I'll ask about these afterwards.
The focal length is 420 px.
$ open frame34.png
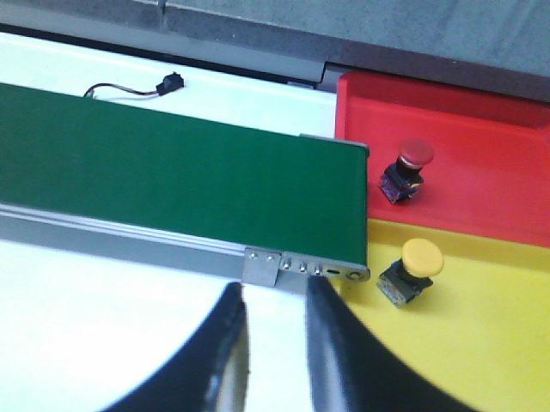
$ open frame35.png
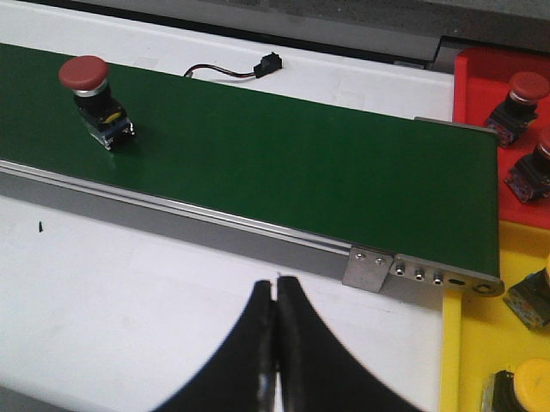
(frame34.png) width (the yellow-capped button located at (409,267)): 3.7 cm
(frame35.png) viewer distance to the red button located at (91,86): 33.7 cm
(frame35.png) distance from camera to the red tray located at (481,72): 53.3 cm
